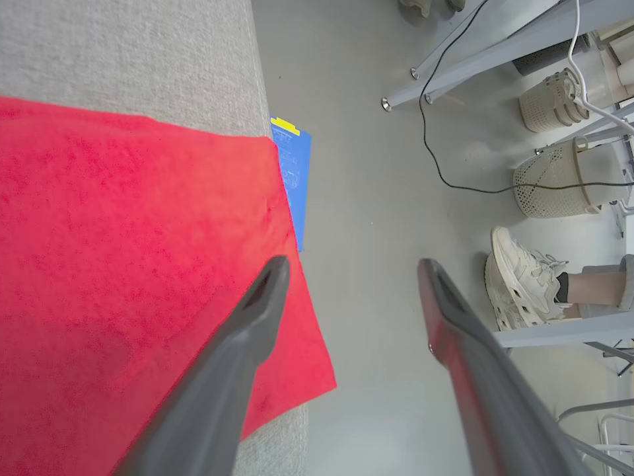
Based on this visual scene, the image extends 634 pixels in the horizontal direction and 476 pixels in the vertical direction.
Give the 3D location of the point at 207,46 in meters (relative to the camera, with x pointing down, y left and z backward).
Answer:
(-0.120, 0.068, -0.205)

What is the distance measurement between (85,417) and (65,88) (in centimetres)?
14.3

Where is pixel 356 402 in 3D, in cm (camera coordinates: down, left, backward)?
(31.7, -7.6, -61.5)

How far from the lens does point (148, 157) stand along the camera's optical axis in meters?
0.17

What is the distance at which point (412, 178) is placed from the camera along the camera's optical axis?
918 millimetres

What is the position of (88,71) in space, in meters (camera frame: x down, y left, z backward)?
(-0.079, 0.109, -0.157)

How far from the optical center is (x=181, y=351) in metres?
0.17

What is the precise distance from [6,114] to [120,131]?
4.3 centimetres

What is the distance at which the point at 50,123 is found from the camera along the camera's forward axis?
149 millimetres

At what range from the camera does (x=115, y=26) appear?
17.1 cm

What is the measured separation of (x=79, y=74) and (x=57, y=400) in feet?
0.47

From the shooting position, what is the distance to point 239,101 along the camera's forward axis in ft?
0.70

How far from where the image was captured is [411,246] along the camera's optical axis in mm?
842

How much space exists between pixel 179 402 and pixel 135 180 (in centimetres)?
13.8

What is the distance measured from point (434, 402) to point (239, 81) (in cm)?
75.6

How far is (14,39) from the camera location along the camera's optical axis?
139mm

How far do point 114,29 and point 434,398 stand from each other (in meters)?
0.81

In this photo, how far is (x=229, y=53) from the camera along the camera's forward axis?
0.718 feet
